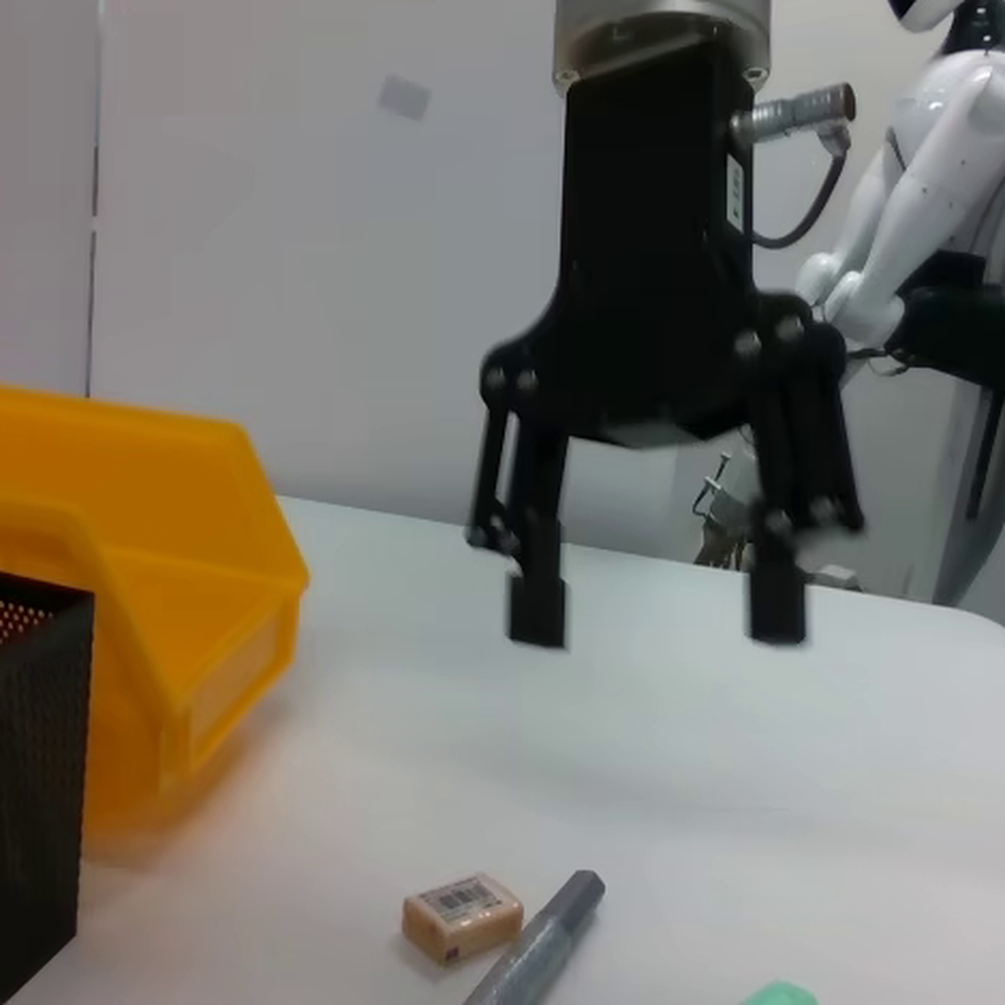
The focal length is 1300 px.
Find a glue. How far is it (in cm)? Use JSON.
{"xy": [533, 946], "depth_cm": 38.6}
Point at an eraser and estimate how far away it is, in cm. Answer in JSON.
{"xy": [462, 914], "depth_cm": 40.0}
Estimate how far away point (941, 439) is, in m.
2.18
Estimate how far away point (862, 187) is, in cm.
204.0
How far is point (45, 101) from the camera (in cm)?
77.5
